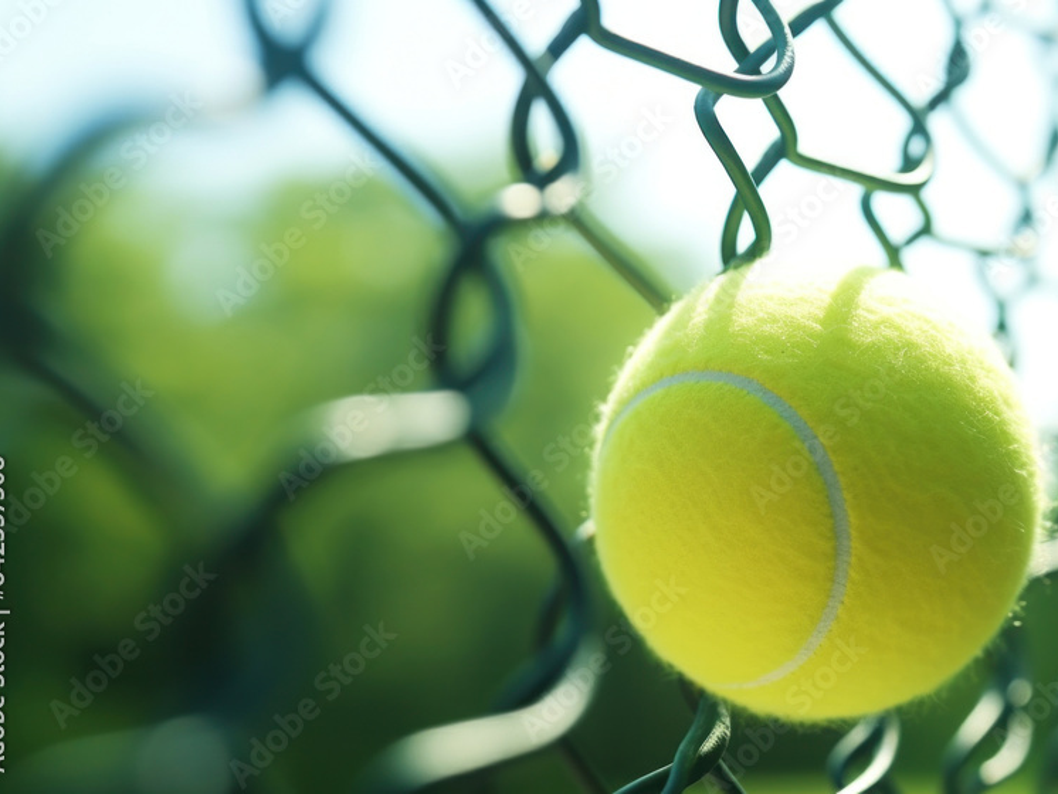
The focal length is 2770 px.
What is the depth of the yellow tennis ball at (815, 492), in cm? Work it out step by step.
Opposite edges: (815, 265), (815, 723)
Real size ≈ 6.3 cm
Apparent size = 723 − 265 = 458 px
Depth = focal length × real size / apparent size = 2770 × 6.3 / 458 = 38.1 cm
